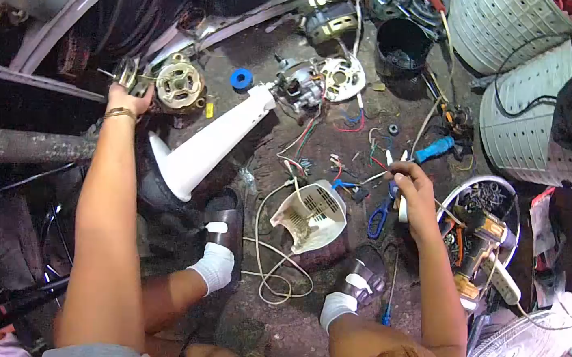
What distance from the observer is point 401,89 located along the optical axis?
0.54m

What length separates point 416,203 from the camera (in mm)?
343

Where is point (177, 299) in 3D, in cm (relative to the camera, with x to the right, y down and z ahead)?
(-18.1, 20.7, 36.0)

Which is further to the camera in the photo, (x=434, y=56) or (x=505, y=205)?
(x=434, y=56)

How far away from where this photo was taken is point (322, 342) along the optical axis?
616 mm

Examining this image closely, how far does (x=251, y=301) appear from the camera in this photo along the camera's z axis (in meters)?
0.63

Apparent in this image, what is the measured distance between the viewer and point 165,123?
0.62m

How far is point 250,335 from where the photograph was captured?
62.8 cm

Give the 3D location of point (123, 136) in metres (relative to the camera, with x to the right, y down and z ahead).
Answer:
(-0.240, -0.057, 0.310)

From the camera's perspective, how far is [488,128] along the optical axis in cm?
43.3

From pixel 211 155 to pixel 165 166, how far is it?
0.10m

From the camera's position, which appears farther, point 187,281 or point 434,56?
point 434,56

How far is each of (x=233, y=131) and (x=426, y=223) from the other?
15.53 inches

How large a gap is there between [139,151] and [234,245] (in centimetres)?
30.6

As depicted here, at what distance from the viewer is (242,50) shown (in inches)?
23.49

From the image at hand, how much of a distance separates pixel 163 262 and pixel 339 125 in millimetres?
507

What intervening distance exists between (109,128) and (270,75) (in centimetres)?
41.3

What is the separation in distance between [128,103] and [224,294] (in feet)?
1.78

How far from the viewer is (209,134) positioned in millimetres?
491

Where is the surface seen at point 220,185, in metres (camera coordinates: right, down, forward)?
(-0.161, 0.018, 0.608)
